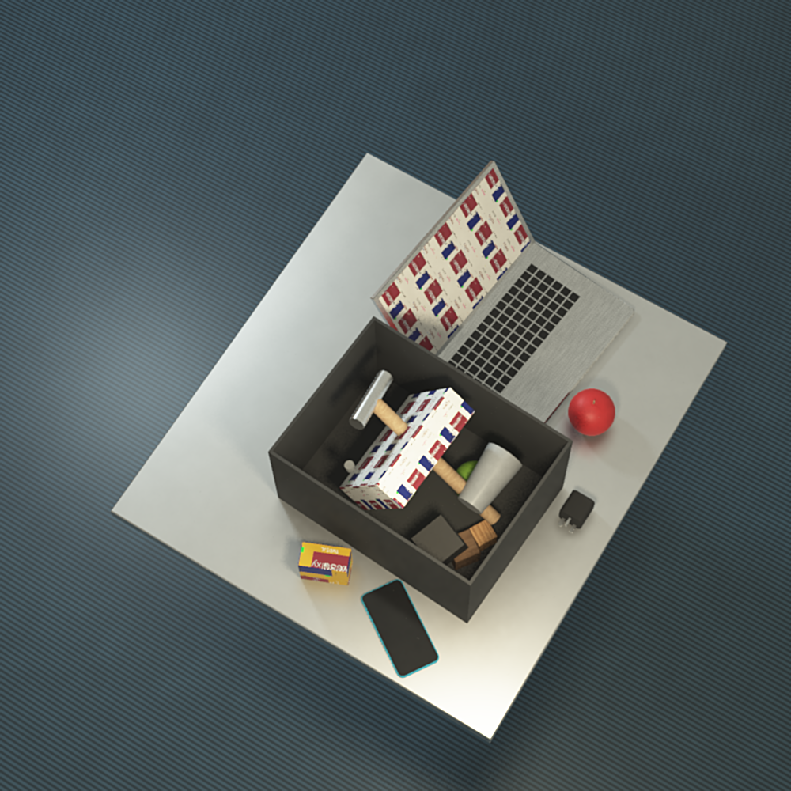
Q1. How far off is the cup at (489, 478) from whoever took this picture? [feet]
A1. 9.6 feet.

Q2. What's the range from the camera to pixel (683, 77)? [feet]
A2. 14.1 feet.

Q3. Give me the depth of pixel (730, 88). [feet]
A3. 14.0 feet.

Q4. Find the depth of the box at (407, 451). [feet]
A4. 9.3 feet.

